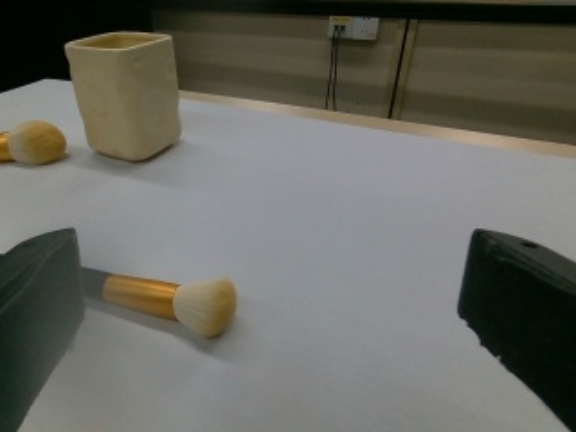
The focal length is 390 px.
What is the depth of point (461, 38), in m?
1.242
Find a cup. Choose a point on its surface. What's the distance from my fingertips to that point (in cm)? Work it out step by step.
Where the fingertips would meet: pixel (266, 238), depth ≈ 11.2 cm
Cup: pixel (123, 71), depth ≈ 33.5 cm
Ahead = object depth - fingertip depth = 33.5 - 11.2 = 22.3 cm
Right of the fingertips ≈ -10.5 cm
Down from the fingertips ≈ -13.0 cm
Straight-line distance = sqrt(ahead^2 + right^2 + down^2) = sqrt(22.3^2 + (-10.5)^2 + (-13.0)^2) = 27.9 cm
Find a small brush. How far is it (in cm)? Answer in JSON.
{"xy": [33, 144], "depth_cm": 38.0}
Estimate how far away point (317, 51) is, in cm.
144.6
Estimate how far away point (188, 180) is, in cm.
35.5
